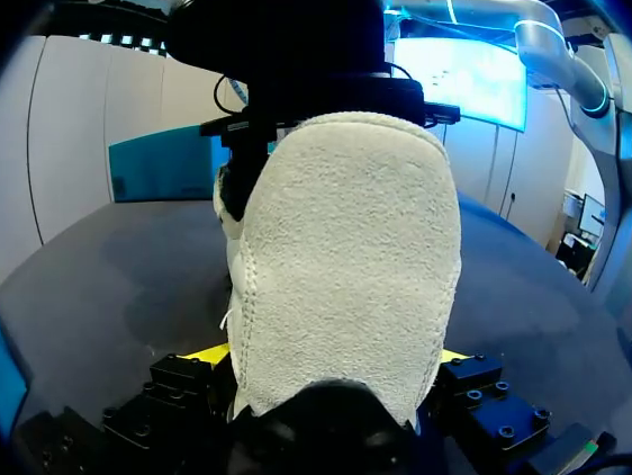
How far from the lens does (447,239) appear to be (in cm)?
6.6

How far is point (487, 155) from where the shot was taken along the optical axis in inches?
61.97

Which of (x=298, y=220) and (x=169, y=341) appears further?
(x=169, y=341)

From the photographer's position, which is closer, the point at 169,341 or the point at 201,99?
the point at 169,341

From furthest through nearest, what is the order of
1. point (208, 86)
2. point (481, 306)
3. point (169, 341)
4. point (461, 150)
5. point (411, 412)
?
point (208, 86) > point (461, 150) > point (481, 306) > point (169, 341) > point (411, 412)

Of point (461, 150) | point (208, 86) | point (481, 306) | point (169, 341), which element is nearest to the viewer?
point (169, 341)

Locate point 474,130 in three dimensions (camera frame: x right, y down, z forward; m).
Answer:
(1.350, -0.969, 1.582)

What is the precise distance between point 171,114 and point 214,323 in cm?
266.5

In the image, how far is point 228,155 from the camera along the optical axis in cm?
44.3

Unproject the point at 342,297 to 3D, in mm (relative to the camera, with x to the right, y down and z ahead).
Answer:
(7, 17, 65)

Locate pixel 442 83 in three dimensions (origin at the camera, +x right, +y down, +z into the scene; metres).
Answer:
(0.893, -1.143, 1.286)

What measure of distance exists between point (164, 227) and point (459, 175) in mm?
2203

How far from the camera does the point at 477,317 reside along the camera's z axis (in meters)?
0.156

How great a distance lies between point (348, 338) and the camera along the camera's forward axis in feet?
0.211

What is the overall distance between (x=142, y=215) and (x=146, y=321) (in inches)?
11.28

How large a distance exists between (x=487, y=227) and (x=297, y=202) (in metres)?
0.452

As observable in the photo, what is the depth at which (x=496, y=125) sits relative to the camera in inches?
45.34

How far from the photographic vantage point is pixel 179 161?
1.235 ft

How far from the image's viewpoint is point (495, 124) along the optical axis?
1147 mm

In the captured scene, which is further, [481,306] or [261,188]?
[481,306]

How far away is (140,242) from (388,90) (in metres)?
0.311

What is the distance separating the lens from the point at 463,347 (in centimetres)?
13.0

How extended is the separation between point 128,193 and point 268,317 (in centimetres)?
54.6
